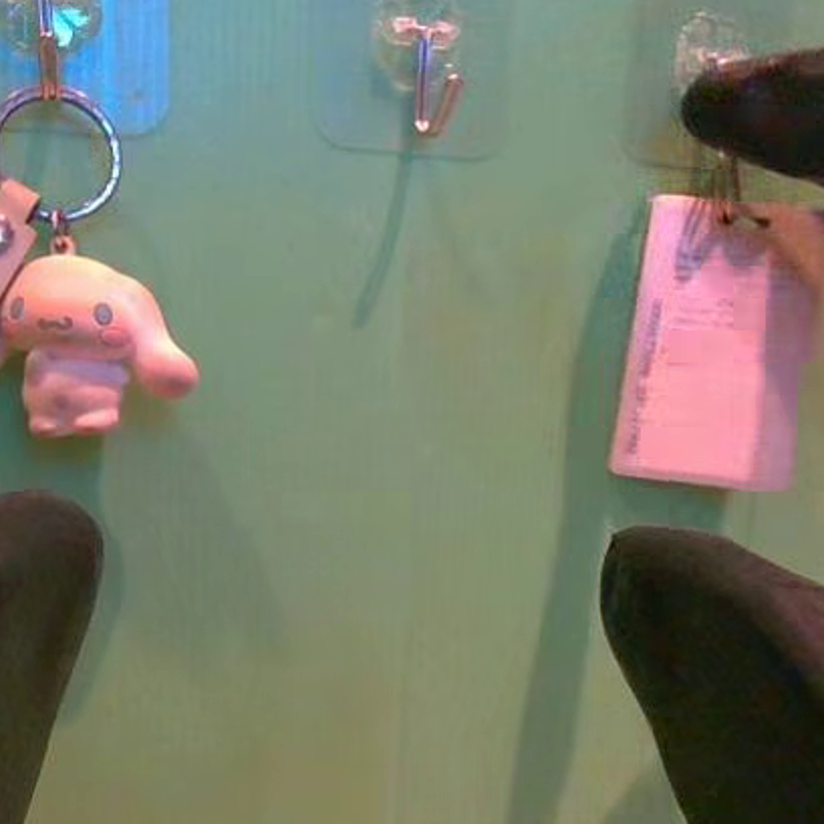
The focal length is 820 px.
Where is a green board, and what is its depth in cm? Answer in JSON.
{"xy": [303, 583], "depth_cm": 21.6}
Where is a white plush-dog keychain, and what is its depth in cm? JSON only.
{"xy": [71, 339], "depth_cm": 16.5}
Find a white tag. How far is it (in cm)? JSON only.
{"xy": [714, 339], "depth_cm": 23.6}
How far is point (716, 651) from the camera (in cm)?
7.9
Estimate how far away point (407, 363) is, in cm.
21.3
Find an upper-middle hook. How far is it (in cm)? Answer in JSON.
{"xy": [422, 89], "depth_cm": 19.9}
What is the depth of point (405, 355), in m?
0.212
